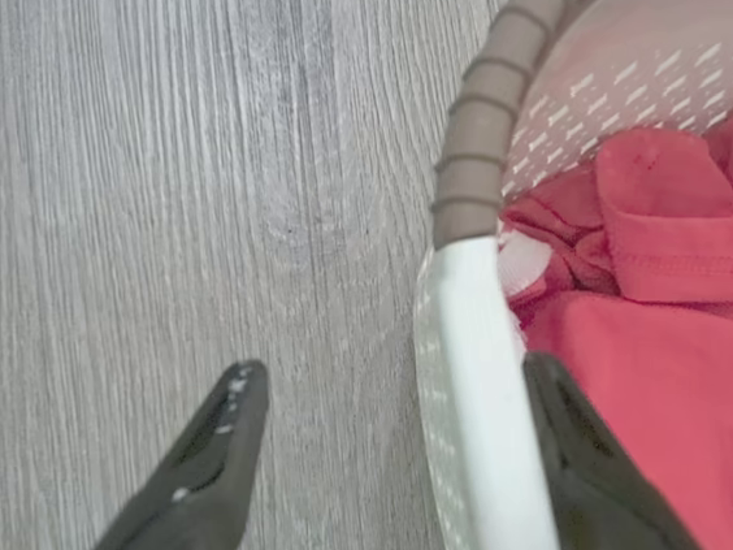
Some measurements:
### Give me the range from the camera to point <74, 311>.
Roughly 23.5 centimeters

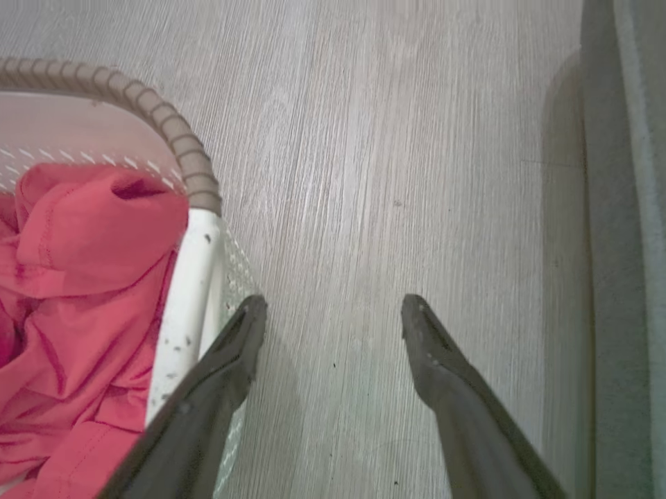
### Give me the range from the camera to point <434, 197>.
Roughly 27.7 centimeters

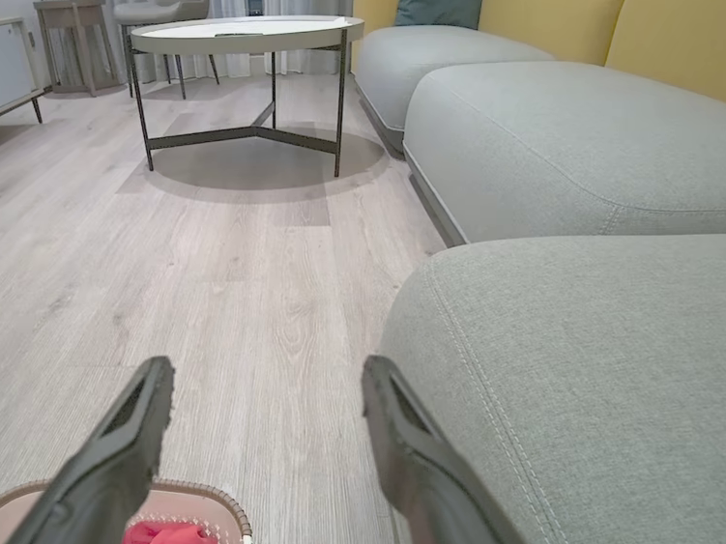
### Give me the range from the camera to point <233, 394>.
Roughly 78.4 centimeters

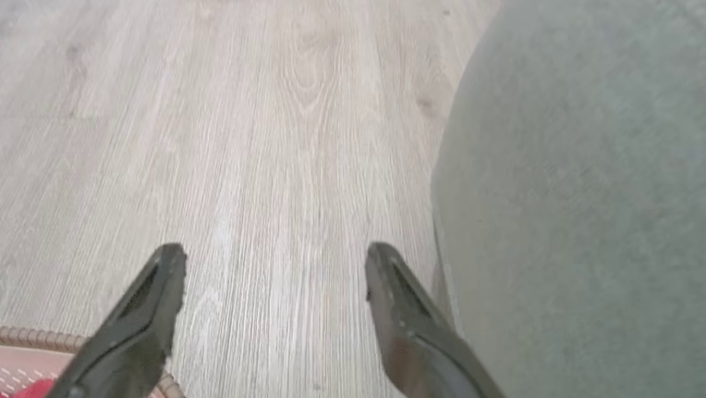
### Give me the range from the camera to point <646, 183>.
Roughly 19.5 centimeters

